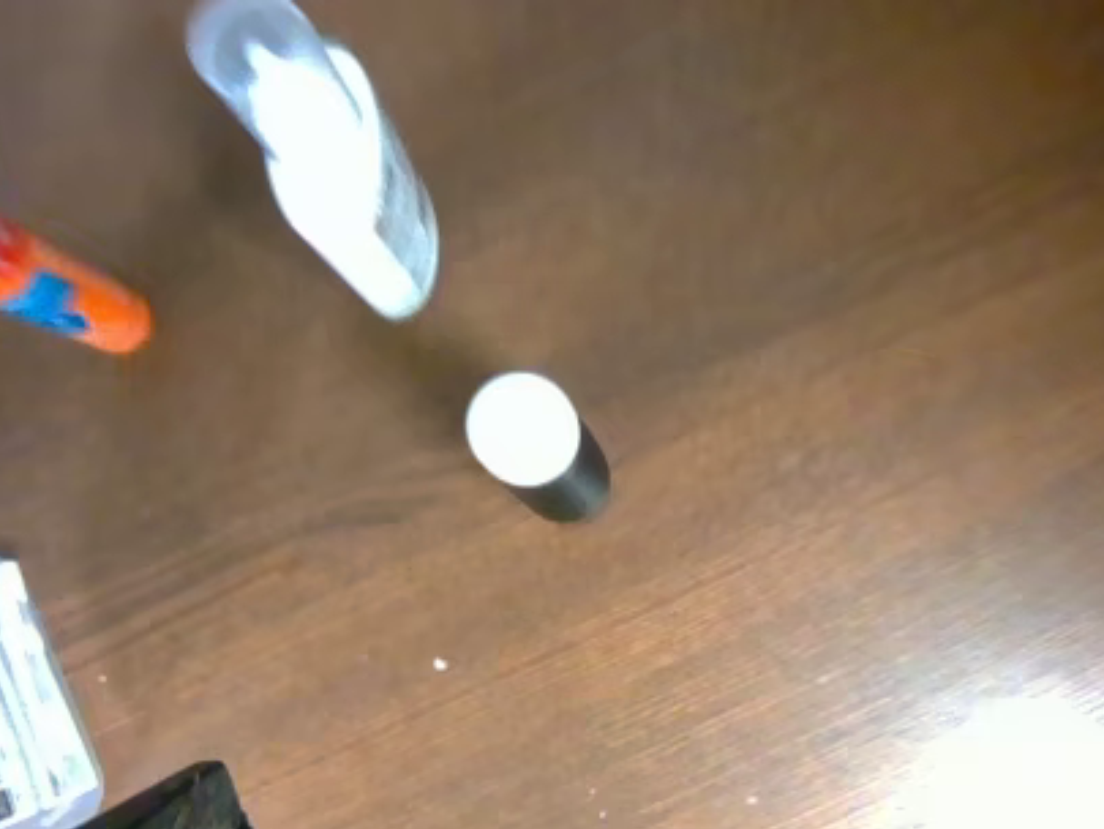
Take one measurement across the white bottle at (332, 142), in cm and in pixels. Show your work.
Actual size ~ 3.9 cm
Endpoints: (270, 181), (382, 113)
Size in the image = sqrt((382 - 270)**2 + (181 - 113)**2) = 131 px
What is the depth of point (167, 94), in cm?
36.4
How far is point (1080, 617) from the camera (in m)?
0.36
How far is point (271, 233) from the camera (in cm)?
36.1
